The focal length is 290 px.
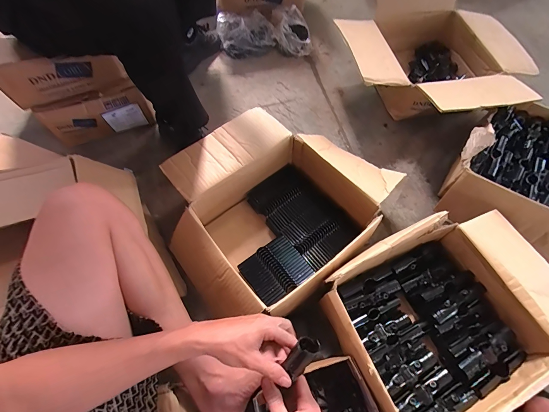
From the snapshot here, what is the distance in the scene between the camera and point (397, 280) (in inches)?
24.47

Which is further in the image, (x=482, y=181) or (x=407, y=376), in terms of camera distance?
(x=482, y=181)

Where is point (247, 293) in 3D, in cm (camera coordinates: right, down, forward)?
(-5.1, 16.4, 54.8)

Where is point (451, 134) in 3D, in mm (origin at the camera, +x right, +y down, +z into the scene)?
(524, -211, 865)

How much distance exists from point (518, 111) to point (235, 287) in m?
0.84

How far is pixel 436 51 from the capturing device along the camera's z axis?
38.41 inches

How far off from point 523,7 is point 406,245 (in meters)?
1.24

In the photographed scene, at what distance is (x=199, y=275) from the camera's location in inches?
24.68

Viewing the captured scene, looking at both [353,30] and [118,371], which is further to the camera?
[353,30]

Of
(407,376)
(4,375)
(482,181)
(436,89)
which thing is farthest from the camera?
(436,89)

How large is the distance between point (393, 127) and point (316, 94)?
0.884ft

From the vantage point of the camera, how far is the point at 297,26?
3.483ft

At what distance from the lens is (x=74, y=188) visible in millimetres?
434

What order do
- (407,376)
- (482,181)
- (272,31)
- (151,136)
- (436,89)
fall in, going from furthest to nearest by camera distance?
(272,31) > (151,136) > (436,89) > (482,181) > (407,376)

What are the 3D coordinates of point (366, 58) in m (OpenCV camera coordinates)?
(0.253, -0.404, 0.803)

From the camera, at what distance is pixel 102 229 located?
0.43 meters

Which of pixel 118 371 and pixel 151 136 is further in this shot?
pixel 151 136

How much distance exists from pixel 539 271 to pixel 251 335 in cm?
58.9

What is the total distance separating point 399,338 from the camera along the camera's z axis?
1.848 feet

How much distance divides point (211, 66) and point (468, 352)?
1.06 m

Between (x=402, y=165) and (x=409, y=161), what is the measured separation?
0.091 feet

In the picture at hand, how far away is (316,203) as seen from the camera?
2.459 feet

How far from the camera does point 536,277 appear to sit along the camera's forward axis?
0.57 m
